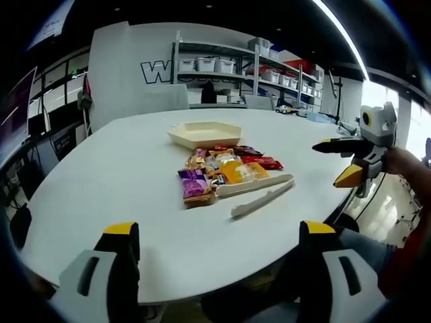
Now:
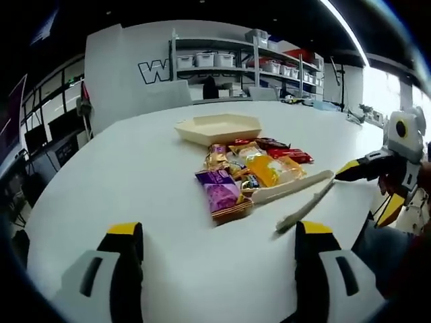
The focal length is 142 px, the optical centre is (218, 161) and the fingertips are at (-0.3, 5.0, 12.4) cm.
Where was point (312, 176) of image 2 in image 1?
[272, 178]
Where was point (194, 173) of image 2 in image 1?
[177, 171]
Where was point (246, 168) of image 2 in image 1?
[219, 170]
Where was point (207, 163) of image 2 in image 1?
[189, 163]
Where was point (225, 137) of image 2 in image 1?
[207, 143]
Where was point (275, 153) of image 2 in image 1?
[246, 159]
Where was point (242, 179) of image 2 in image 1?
[213, 177]
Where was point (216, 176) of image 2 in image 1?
[192, 173]
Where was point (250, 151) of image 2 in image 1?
[224, 157]
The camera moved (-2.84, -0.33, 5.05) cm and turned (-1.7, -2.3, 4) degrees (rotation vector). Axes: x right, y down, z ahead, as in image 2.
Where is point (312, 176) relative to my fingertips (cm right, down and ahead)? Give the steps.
Same point in image 1: (272, 178)
Lens distortion: too large to triangulate
Estimated depth ≈ 16.6 cm
Right of the camera ≈ 13.2 cm
Down from the camera ≈ 2.1 cm
Offset = (right, down, depth) - fingertips = (13.2, 2.1, 16.6) - (-0.3, 5.0, 12.4) = (13.5, -2.9, 4.2) cm
Between the fingers? no
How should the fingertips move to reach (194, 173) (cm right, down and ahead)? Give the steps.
Same point in image 1: (177, 171)
Lens distortion: too large to triangulate
Estimated depth ≈ 19.1 cm
Right of the camera = (x - centre x) × depth / focal length = (194 - 218) × 19.1 / 142 = -3.2 cm
Down from the camera = (y - centre y) × depth / focal length = (173 - 161) × 19.1 / 142 = 1.6 cm
Offset = (right, down, depth) - fingertips = (-3.2, 1.6, 19.1) - (-0.3, 5.0, 12.4) = (-2.9, -3.4, 6.7) cm
Between the fingers? no
